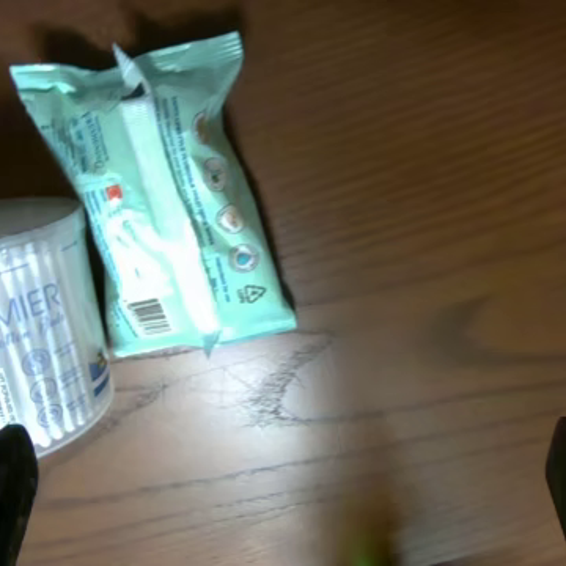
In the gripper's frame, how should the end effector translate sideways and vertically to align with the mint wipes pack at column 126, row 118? Move the gripper 0.056 meters to the left and 0.048 meters up.
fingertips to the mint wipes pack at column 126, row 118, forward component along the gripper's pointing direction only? Still 0.116 meters.
